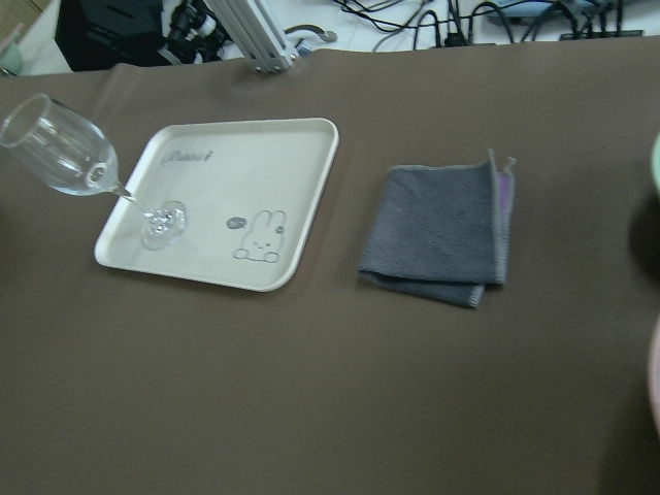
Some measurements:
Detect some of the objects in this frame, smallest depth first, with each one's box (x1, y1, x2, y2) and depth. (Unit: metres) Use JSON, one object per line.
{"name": "gray cloth", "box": [359, 160, 514, 307], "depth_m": 0.430}
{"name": "clear wine glass", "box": [0, 93, 187, 251], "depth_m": 0.449}
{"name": "white rectangular tray", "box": [95, 119, 338, 291], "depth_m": 0.568}

